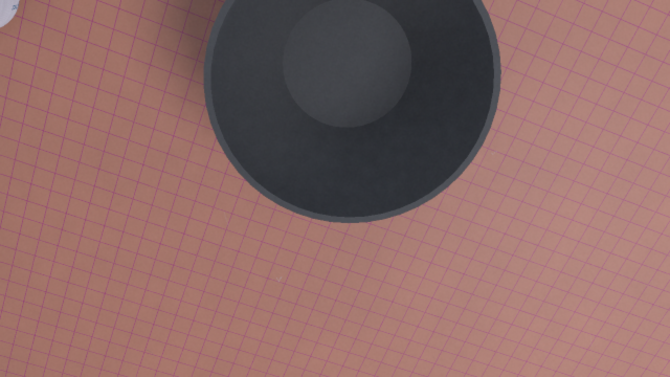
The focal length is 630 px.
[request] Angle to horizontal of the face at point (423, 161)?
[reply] around 64 degrees
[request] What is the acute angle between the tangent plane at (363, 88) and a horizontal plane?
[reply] around 0 degrees
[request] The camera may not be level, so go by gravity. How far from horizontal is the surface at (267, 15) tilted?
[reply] around 55 degrees
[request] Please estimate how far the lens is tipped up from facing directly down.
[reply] around 22 degrees
